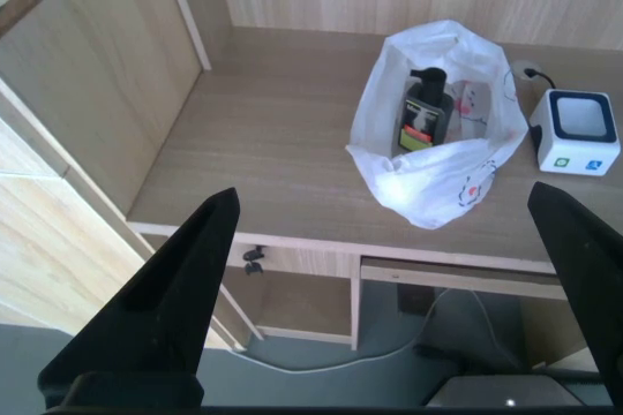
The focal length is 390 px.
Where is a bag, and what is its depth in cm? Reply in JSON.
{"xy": [440, 172], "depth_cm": 43.6}
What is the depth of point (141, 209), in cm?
51.9
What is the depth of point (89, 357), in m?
0.071
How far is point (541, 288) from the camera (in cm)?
58.6
